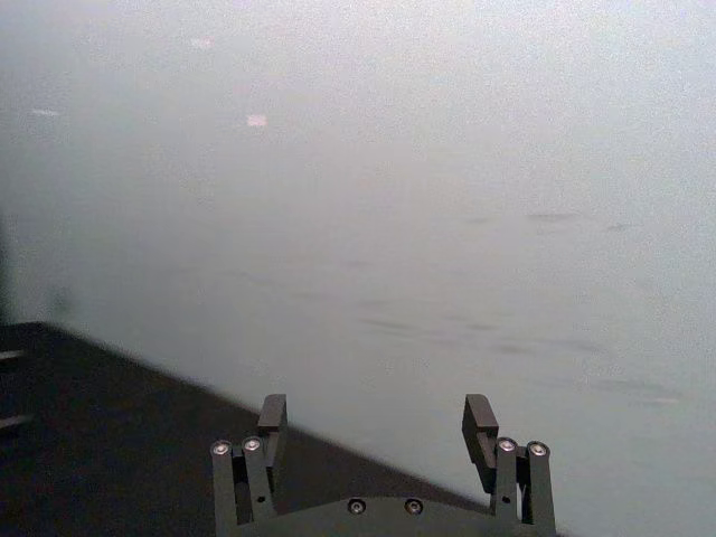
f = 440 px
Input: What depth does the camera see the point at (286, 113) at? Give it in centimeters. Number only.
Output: 45.2
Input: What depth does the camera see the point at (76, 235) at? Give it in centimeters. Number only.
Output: 70.6
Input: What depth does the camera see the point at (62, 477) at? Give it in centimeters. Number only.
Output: 44.7
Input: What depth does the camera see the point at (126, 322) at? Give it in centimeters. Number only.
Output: 68.9
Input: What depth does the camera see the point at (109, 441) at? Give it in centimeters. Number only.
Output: 50.1
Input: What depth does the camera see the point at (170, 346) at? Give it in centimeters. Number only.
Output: 64.3
